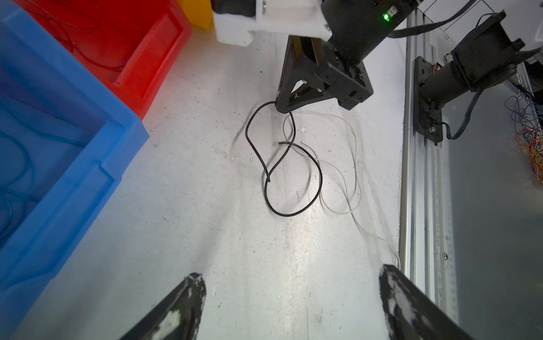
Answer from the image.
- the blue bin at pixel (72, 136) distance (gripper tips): 20.5 cm
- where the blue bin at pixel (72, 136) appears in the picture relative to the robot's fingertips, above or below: above
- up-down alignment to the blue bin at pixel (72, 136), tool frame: up: 3.9 cm
